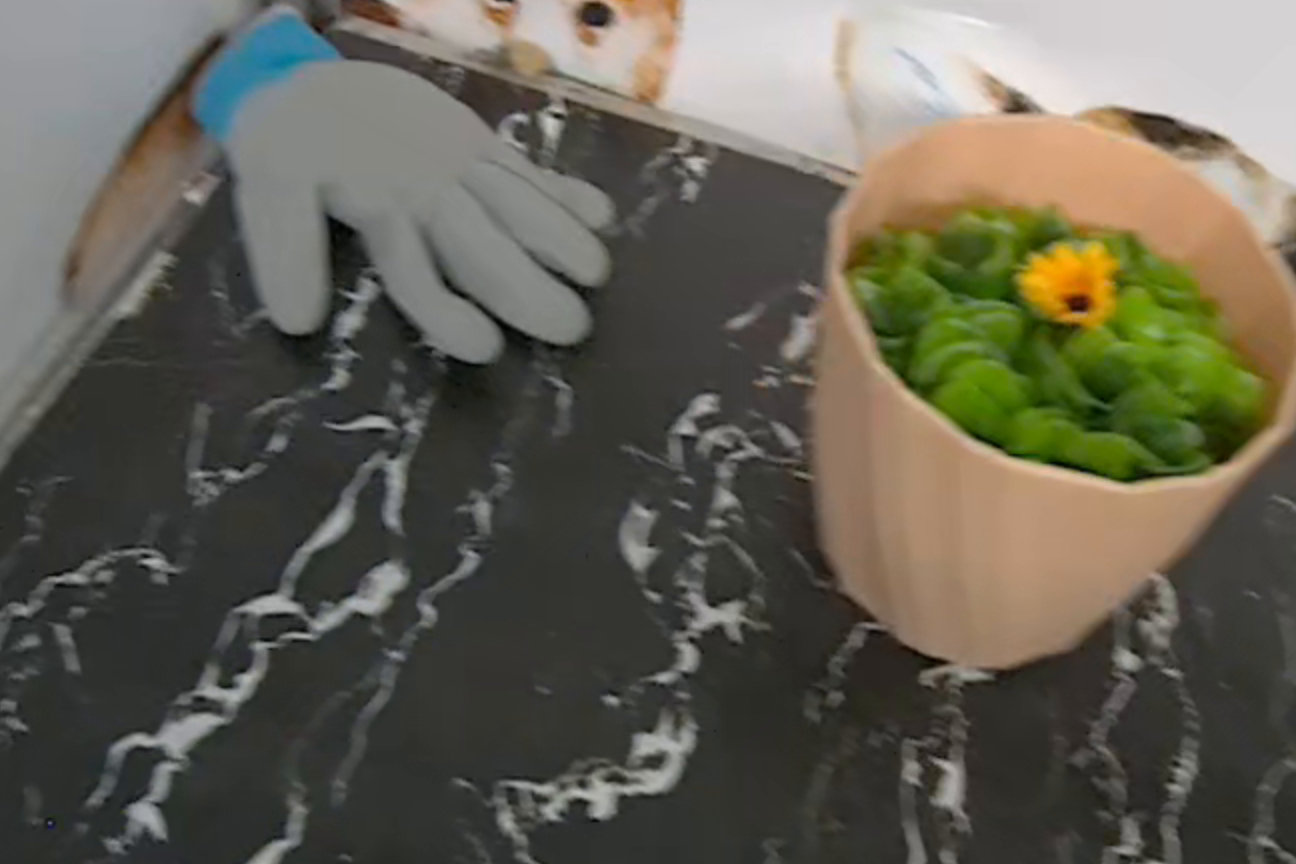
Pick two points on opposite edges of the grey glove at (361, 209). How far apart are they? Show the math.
Actual span ≈ 16.5 cm
Endpoints: (221, 139), (589, 323)
Span in pixels = sqrt((589 - 221)^2 + (323 - 139)^2) = 411 px
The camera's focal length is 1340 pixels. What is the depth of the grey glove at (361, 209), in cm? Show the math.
Depth = focal length * actual span / span in pixels = 1340 * 16.5 / 411 = 53.8 cm
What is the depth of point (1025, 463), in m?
0.35
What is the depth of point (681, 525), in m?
0.47
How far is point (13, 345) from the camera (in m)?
0.53
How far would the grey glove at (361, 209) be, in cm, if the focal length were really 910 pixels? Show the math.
Depth = focal length * actual span / span in pixels = 910 * 16.5 / 411 = 36.5 cm
